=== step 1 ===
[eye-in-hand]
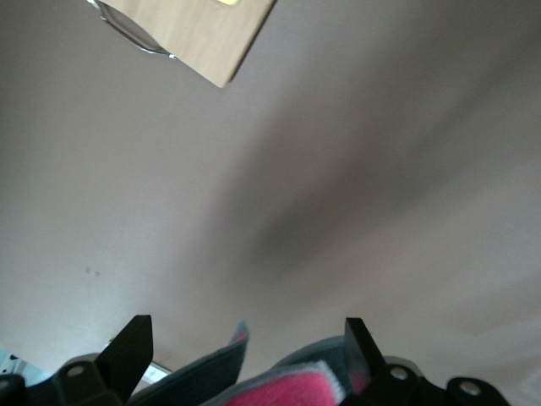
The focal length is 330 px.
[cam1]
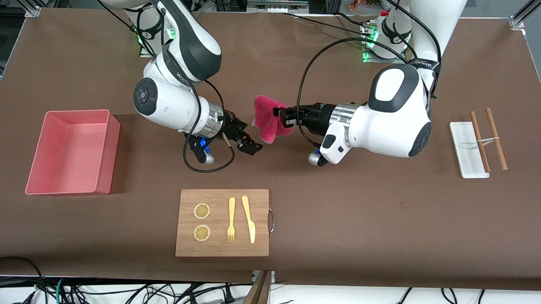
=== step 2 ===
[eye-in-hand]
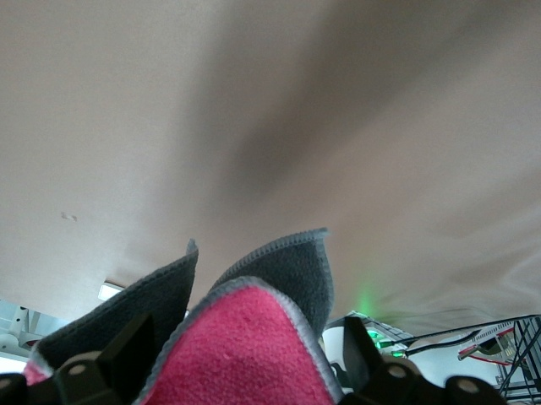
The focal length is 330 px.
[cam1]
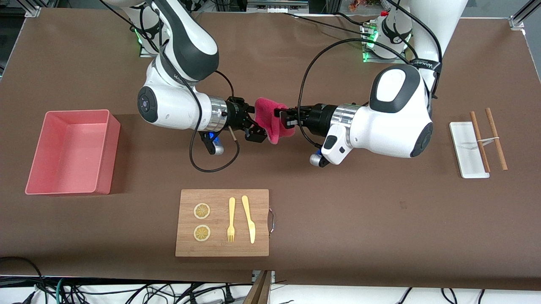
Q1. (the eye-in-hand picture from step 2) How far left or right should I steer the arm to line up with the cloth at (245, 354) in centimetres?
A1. 0.2 left

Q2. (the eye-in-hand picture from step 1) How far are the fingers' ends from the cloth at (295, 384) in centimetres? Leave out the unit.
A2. 3.8

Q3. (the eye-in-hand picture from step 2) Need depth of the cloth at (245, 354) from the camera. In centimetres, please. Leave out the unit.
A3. 15.0

